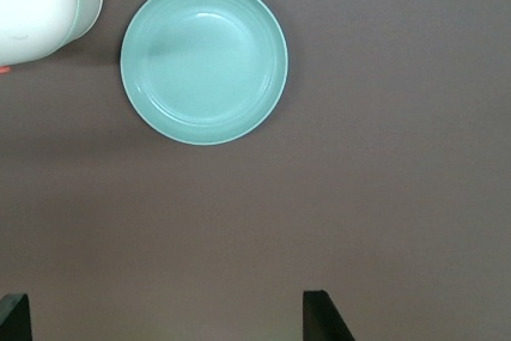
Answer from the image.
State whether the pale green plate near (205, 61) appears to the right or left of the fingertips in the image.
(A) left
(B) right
B

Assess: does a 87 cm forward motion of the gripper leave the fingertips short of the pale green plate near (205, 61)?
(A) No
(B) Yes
A

